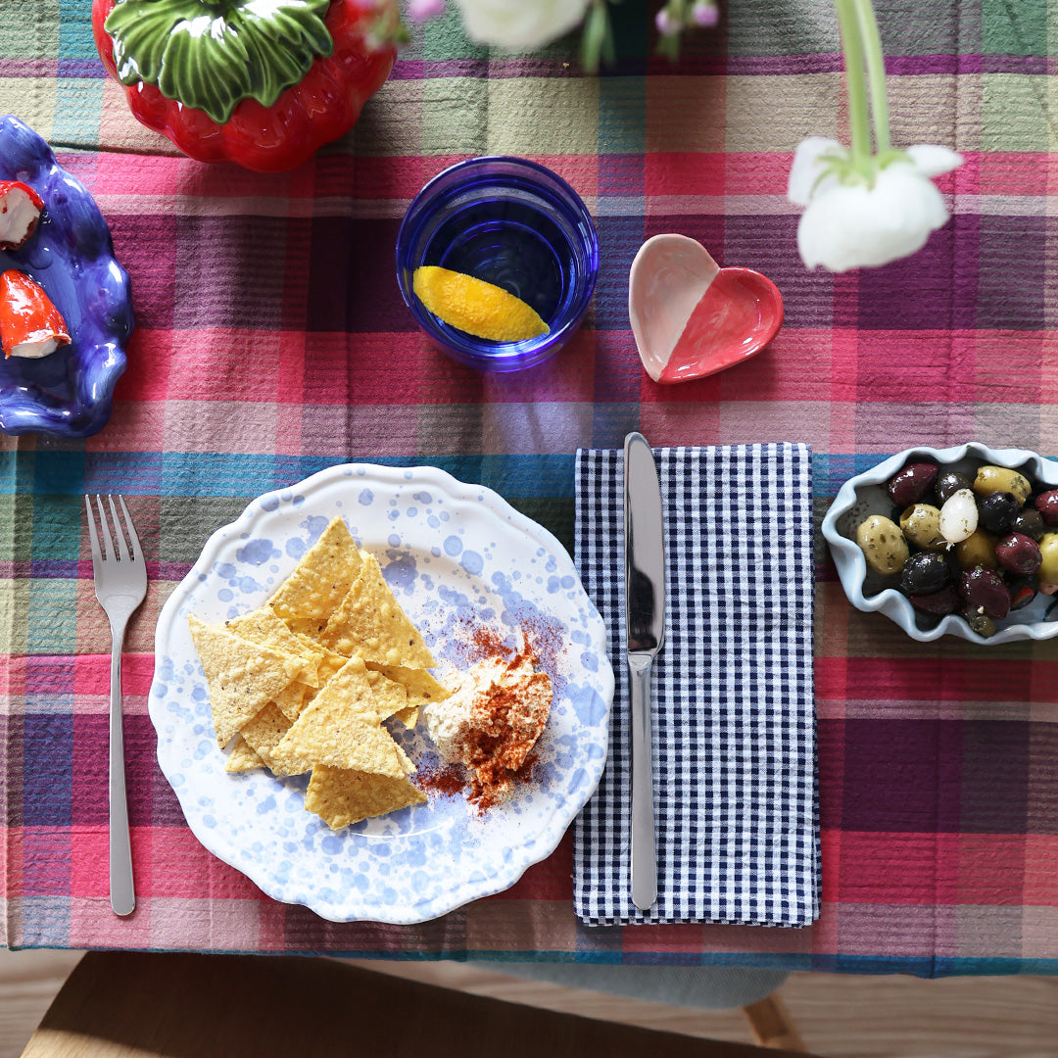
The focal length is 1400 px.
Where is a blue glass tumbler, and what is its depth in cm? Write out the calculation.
Pixel: (503, 252)
Edges: (446, 169), (564, 343)
Span in pixels = sqrt((564 - 446)^2 + (343 - 169)^2) = 210 px
Actual span: about 9.7 cm
Distance = focal length * actual span / span in pixels = 1400 * 9.7 / 210 = 64.7 cm
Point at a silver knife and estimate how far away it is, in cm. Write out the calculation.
Pixel: (642, 646)
Edges: (642, 434), (642, 908)
Span in pixels = 908 - 434 = 474 px
Actual span: about 21.8 cm
Distance = focal length * actual span / span in pixels = 1400 * 21.8 / 474 = 64.4 cm
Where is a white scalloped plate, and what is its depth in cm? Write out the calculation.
Pixel: (444, 598)
Edges: (316, 912), (462, 484)
Span in pixels = sqrt((462 - 316)^2 + (912 - 484)^2) = 452 px
Actual span: about 20.7 cm
Distance = focal length * actual span / span in pixels = 1400 * 20.7 / 452 = 64.1 cm
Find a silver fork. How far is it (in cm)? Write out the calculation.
Pixel: (117, 607)
Edges: (110, 497), (120, 912)
Span in pixels = sqrt((120 - 110)^2 + (912 - 497)^2) = 415 px
Actual span: about 19.6 cm
Distance = focal length * actual span / span in pixels = 1400 * 19.6 / 415 = 66.1 cm
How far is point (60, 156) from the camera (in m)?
0.671
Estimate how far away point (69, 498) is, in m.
0.671
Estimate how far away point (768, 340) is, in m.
0.648
